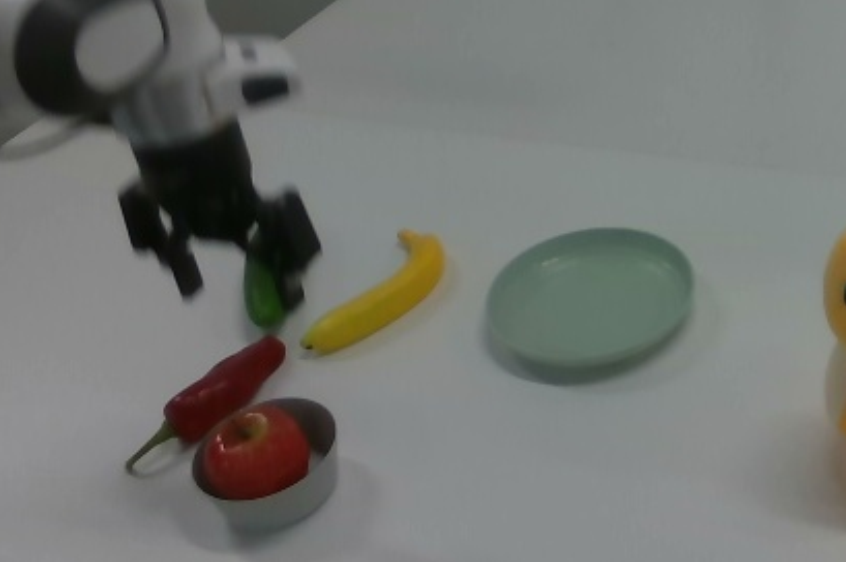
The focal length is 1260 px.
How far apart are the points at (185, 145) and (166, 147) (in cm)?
1.3
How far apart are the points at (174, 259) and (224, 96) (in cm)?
17.9
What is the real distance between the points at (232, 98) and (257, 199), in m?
0.09
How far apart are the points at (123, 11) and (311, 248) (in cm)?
25.1
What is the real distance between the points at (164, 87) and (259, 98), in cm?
6.9
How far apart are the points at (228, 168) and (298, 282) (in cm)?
11.2
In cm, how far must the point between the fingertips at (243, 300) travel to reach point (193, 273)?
4.7
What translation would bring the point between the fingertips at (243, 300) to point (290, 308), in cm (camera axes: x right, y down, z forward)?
4.4, 0.4, -2.6
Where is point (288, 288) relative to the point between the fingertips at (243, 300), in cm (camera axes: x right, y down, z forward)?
4.4, -1.2, -3.5
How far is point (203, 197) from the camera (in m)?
0.89
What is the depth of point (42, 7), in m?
0.72
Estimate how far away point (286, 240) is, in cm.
91.4
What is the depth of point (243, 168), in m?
0.91
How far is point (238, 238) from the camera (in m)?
0.92
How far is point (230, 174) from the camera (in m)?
0.90
